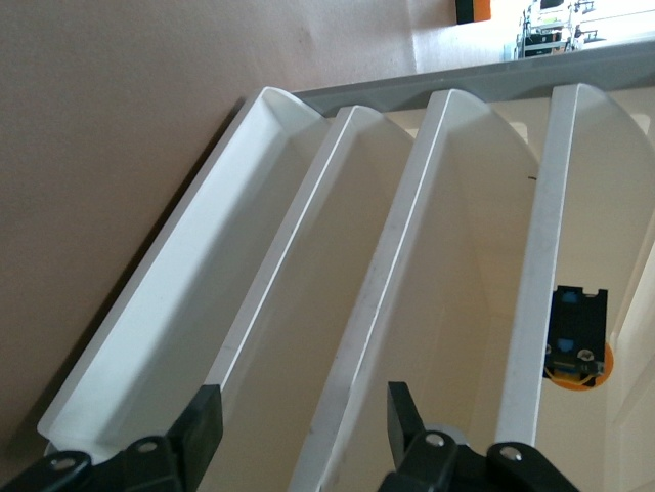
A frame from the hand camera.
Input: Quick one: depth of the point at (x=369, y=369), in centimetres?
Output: 17.5 cm.
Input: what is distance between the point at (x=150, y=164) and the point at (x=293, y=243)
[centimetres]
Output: 10.4 cm.
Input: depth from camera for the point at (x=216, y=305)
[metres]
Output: 0.266 m.
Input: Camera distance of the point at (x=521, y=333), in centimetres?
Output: 14.8 cm.
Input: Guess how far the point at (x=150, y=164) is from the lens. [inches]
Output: 9.6 in.
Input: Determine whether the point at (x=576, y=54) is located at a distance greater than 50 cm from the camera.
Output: No.
